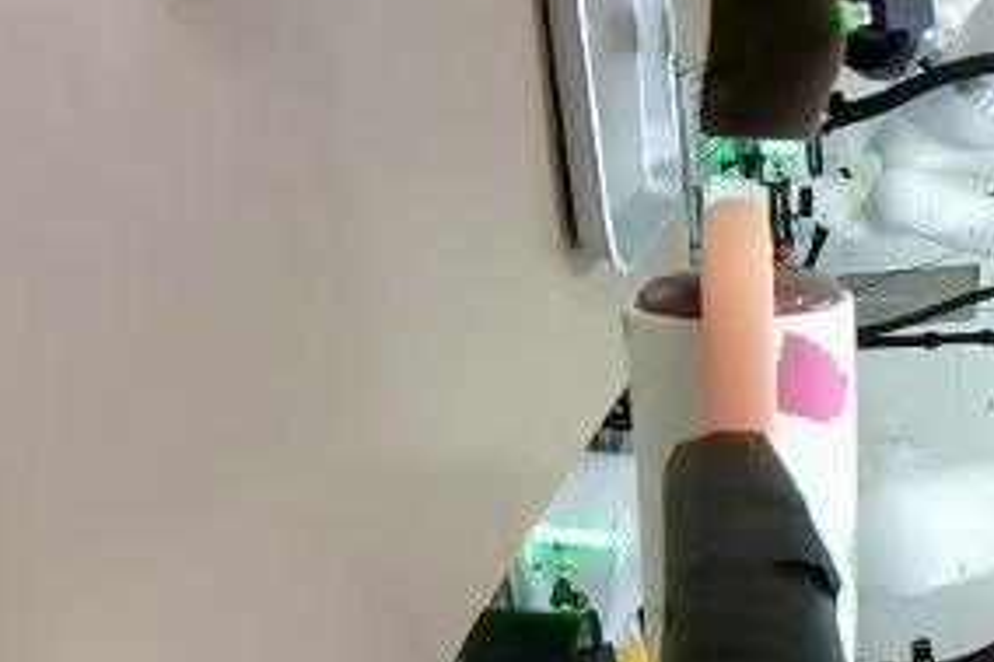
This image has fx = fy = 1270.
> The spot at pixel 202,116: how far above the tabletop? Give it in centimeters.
0.0 cm
